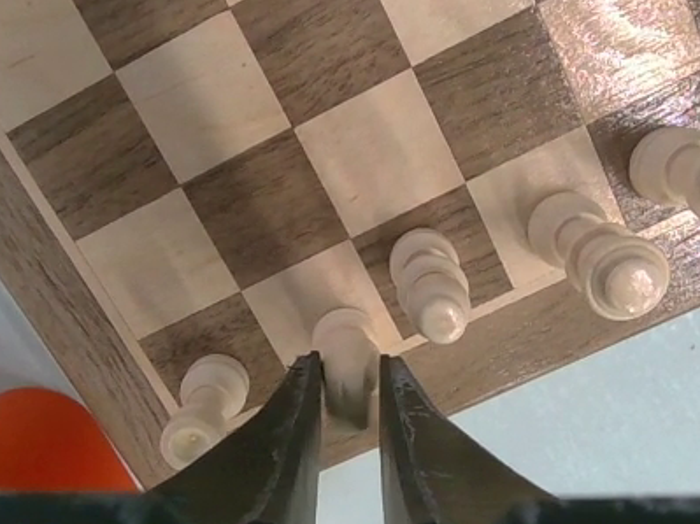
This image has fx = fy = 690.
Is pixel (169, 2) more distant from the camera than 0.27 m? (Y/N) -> N
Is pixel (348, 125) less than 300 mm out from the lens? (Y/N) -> Y
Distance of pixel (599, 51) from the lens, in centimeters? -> roughly 15.4 cm
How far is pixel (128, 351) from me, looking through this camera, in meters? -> roughly 0.177 m
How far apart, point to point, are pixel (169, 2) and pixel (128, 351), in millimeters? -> roughly 86 mm
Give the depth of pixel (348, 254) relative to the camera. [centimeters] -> roughly 16.9 cm
